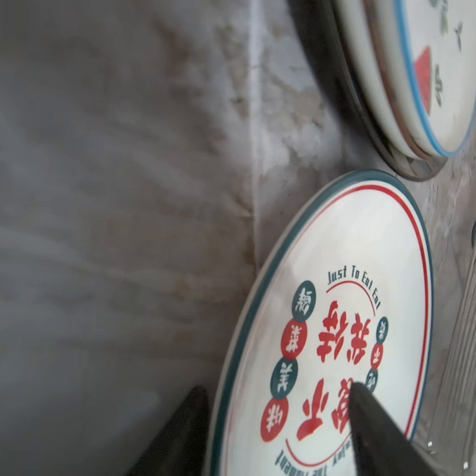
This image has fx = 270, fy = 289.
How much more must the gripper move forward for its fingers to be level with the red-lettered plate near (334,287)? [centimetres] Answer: The red-lettered plate near (334,287) is 4.8cm ahead.
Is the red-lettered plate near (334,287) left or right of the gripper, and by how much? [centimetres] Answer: From here, 2.8cm right.
